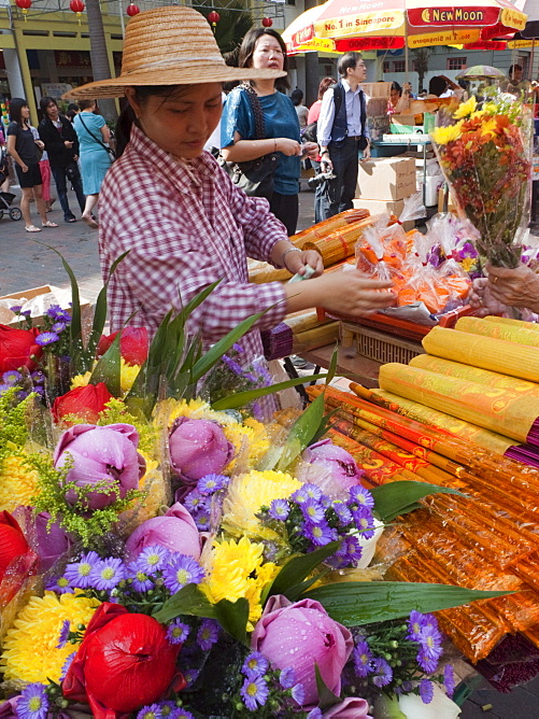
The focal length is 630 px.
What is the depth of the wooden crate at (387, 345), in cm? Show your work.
Edge pixels: (339, 328), (424, 352)
Physical span ≈ 36.7 cm
Span in pixels = √((424 − 339)² + (352 − 328)²) = 88 px
Depth = focal length × physical span ÷ span in pixels = 630 × 36.7 ÷ 88 = 262.7 cm
